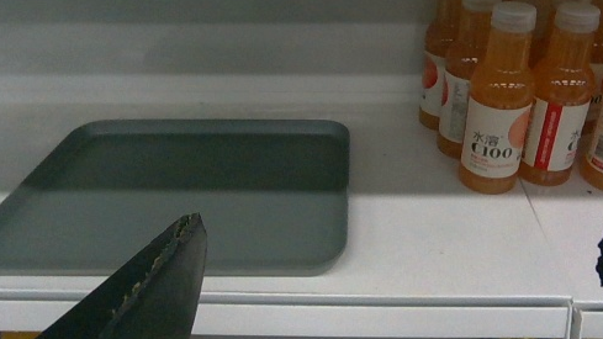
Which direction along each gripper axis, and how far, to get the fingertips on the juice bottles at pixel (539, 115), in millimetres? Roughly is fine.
The gripper should go 174 mm to the right, 179 mm down and 357 mm forward.
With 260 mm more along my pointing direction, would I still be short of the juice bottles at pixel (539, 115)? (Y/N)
Y
